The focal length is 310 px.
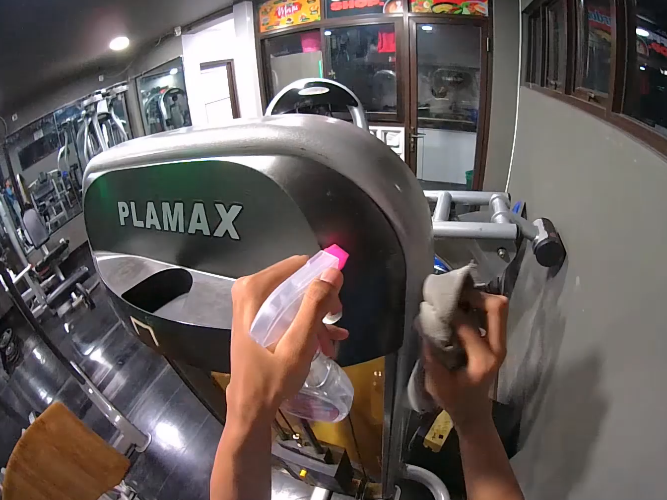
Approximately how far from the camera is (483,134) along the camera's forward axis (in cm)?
204.3

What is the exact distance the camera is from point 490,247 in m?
0.866

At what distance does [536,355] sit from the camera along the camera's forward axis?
2.892 feet

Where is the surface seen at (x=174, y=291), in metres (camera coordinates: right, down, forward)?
(-0.201, 0.052, 0.343)

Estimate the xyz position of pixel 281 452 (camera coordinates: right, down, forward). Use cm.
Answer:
(-20.3, 70.2, 88.4)

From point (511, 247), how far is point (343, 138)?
79.5cm

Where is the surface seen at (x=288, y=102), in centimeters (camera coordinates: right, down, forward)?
(-27.2, -83.4, 157.7)

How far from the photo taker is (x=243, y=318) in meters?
0.192

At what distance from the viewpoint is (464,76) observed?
10.861 feet

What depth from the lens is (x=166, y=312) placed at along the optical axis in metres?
0.315

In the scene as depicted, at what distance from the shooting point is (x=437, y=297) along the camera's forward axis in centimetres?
23.0

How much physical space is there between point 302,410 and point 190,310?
0.162 meters

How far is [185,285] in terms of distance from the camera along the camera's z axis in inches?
13.92

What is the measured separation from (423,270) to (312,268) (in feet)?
0.438

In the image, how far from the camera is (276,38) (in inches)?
91.66
